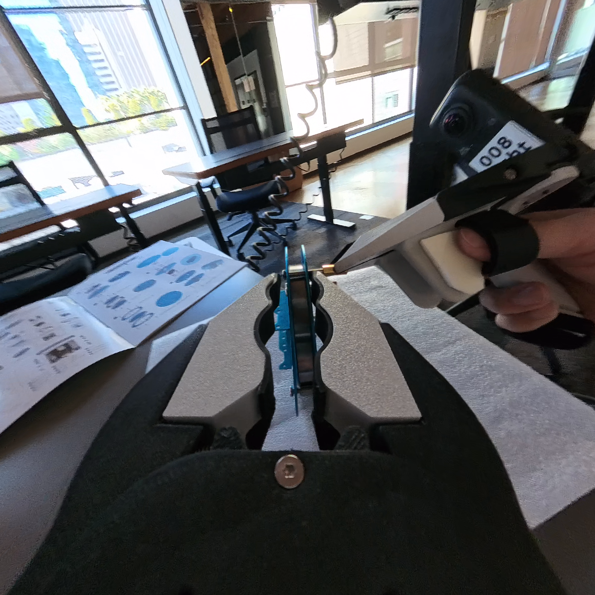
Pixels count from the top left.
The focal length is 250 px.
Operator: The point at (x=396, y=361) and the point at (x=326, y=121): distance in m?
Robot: Around 4.970m.
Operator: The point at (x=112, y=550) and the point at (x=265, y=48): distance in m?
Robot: Around 3.749m.
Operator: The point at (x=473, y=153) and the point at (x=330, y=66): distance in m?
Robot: Around 4.680m.
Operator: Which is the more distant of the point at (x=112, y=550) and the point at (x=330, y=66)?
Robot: The point at (x=330, y=66).
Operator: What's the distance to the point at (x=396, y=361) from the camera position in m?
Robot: Around 0.079m.
